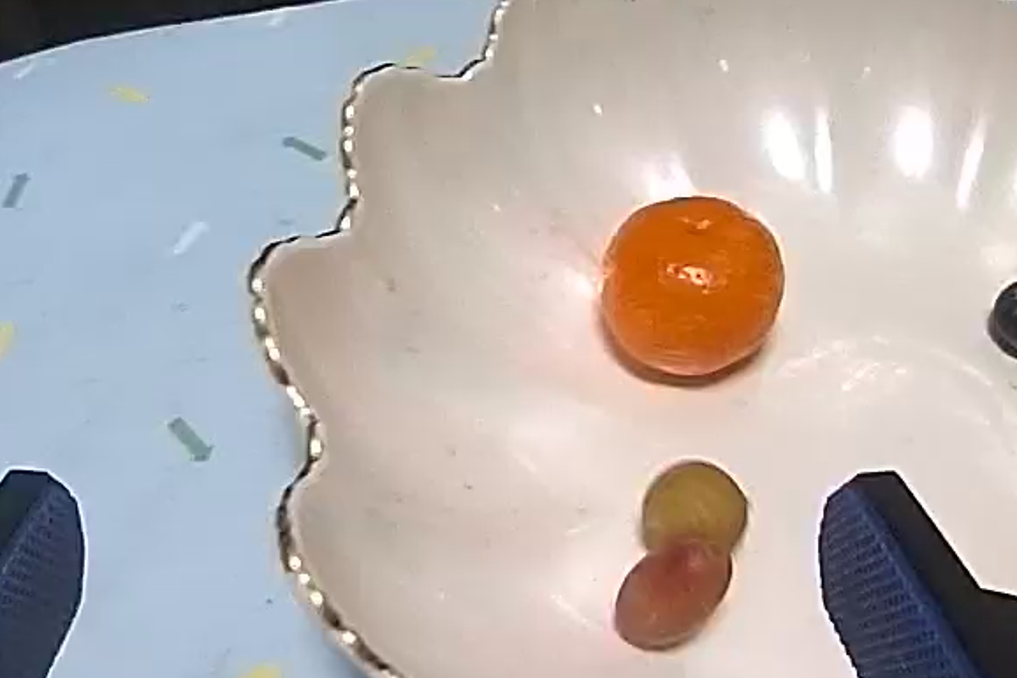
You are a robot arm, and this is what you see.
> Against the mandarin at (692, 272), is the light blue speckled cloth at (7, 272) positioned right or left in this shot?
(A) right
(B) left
B
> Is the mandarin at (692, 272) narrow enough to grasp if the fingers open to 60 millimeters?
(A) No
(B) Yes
B
